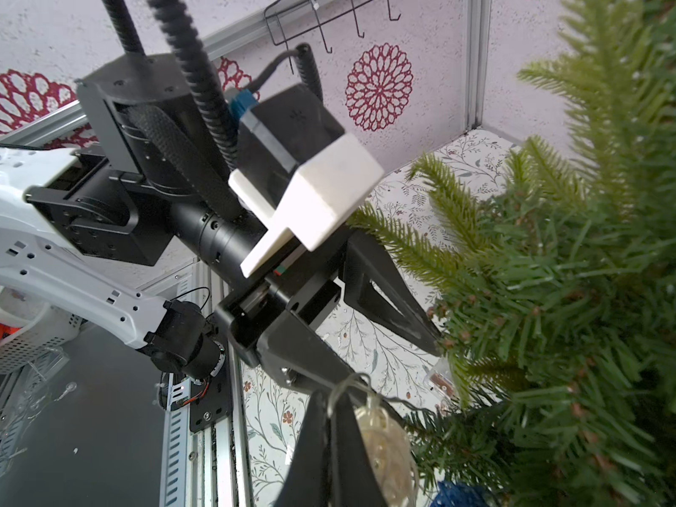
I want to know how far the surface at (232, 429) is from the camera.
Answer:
436 millimeters
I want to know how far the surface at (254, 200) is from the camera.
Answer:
112 millimeters
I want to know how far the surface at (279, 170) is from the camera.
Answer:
97 millimeters
